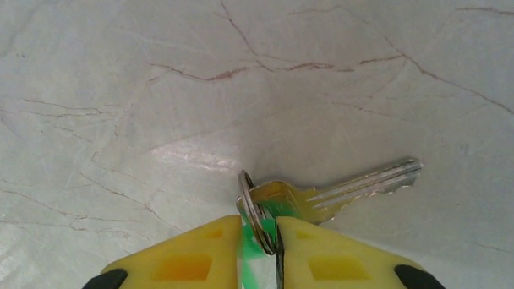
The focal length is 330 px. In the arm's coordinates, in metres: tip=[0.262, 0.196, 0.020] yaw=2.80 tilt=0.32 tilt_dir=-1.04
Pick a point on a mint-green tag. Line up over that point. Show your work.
Mint-green tag: at (255, 253)
Where the gripper would land: (262, 224)
Gap right in the picture ≈ -0.003 m
Gap up in the picture ≈ -0.014 m
Picture right, in the arm's axes = (cos(yaw), sin(yaw)) = (cos(2.80), sin(2.80)) = (-0.942, 0.335)
Picture up, in the arm's axes = (-sin(yaw), cos(yaw)) = (-0.335, -0.942)
Move = gap right * picture right + gap up * picture up = -0.003 * (-0.942, 0.335) + (-0.014) * (-0.335, -0.942) = (0.008, 0.012) m
Goal = tip + move = (0.262, 0.196) + (0.008, 0.012) = (0.270, 0.208) m
Length of the move = sqrt(0.008^2 + 0.012^2) = 0.014 m
Lined up before moving (within 0.02 m)? 0.014 < 0.02, so yes
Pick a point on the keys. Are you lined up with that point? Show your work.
Keys: at (352, 188)
Where the gripper would land: (262, 224)
Gap right in the picture ≈ 0.026 m
Gap up in the picture ≈ 0.011 m
Picture right, in the arm's axes = (cos(yaw), sin(yaw)) = (cos(2.80), sin(2.80)) = (-0.942, 0.335)
Picture up, in the arm's axes = (-sin(yaw), cos(yaw)) = (-0.335, -0.942)
Move = gap right * picture right + gap up * picture up = 0.026 * (-0.942, 0.335) + 0.011 * (-0.335, -0.942) = (-0.028, -0.002) m
Goal = tip + move = (0.262, 0.196) + (-0.028, -0.002) = (0.234, 0.194) m
Length of the move = sqrt((-0.028)^2 + (-0.002)^2) = 0.028 m
Lined up (within 0.02 m)? 0.028 >= 0.02, so no
